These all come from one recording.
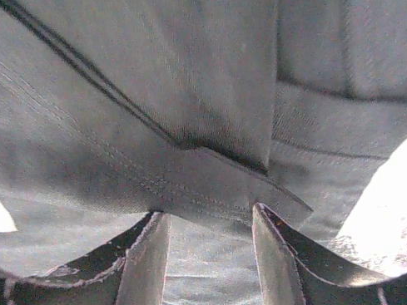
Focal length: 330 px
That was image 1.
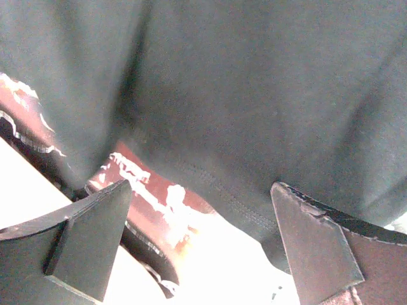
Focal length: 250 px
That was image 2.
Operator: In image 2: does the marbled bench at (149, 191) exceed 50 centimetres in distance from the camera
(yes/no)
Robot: no
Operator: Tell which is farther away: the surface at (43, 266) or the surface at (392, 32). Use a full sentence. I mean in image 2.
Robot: Given the surface at (43, 266) and the surface at (392, 32), the farther one from the lens is the surface at (392, 32).
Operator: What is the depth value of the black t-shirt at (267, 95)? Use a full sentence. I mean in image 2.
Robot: The black t-shirt at (267, 95) lies at roughly 12.7 centimetres from the camera.
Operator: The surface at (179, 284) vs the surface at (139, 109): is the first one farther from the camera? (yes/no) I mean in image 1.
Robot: yes
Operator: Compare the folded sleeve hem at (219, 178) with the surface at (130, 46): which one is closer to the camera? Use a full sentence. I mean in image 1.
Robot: From the camera's viewpoint, the closer of the folded sleeve hem at (219, 178) and the surface at (130, 46) is the surface at (130, 46).
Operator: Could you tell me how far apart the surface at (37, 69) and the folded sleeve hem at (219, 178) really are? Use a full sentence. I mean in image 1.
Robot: The surface at (37, 69) and the folded sleeve hem at (219, 178) are 8.6 centimetres apart.
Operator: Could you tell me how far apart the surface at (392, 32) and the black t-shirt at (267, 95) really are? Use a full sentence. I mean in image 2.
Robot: From the surface at (392, 32) to the black t-shirt at (267, 95) it is 5.4 centimetres.
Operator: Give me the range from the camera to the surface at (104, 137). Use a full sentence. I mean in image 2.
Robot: The z-distance from the camera to the surface at (104, 137) is 18.8 centimetres.
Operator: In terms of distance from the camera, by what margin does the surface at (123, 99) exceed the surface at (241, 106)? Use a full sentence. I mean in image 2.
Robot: The distance from the camera to the surface at (123, 99) minus the distance to the surface at (241, 106) comes out to 3.3 centimetres.
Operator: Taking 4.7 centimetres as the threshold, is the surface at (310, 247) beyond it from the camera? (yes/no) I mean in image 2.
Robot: yes
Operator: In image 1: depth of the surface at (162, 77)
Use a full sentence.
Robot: The z-distance from the camera to the surface at (162, 77) is 13.2 centimetres.
